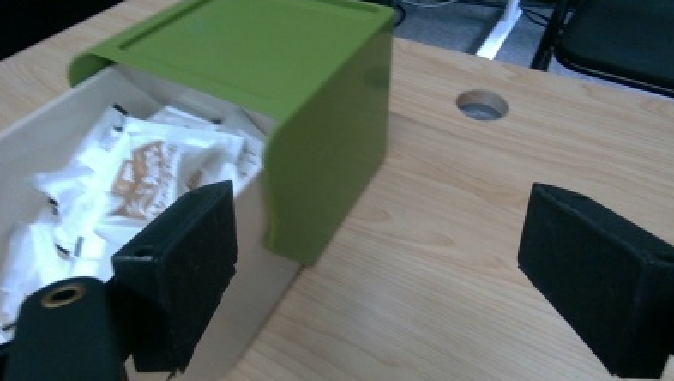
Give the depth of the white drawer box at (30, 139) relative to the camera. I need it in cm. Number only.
19.9
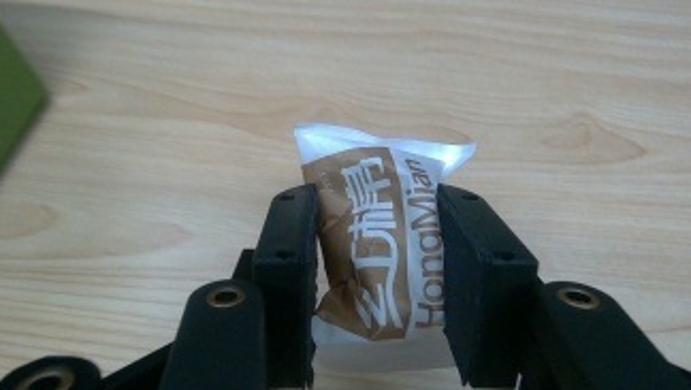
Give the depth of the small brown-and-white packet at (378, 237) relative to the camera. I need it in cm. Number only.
9.0
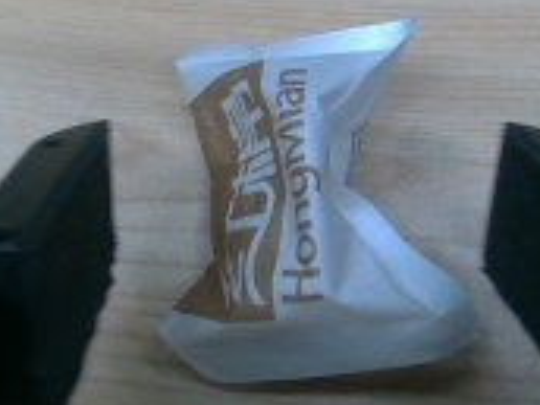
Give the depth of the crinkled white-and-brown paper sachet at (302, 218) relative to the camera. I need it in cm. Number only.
10.1
